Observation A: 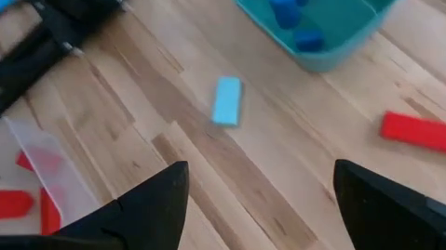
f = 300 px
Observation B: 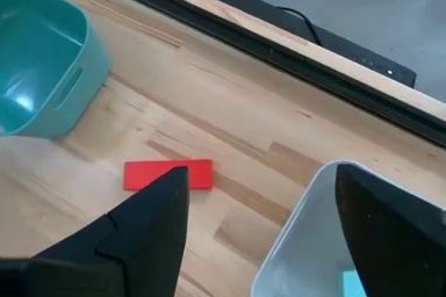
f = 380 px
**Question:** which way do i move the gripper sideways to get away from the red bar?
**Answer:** Right

